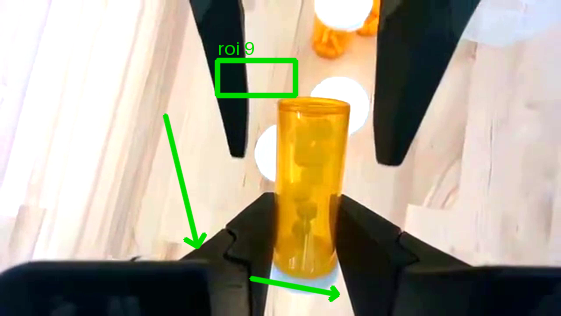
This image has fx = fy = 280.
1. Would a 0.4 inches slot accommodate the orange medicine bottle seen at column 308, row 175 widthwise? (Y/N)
N.
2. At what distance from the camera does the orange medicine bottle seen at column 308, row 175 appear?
3 inches.
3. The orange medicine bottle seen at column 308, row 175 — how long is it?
2 inches.
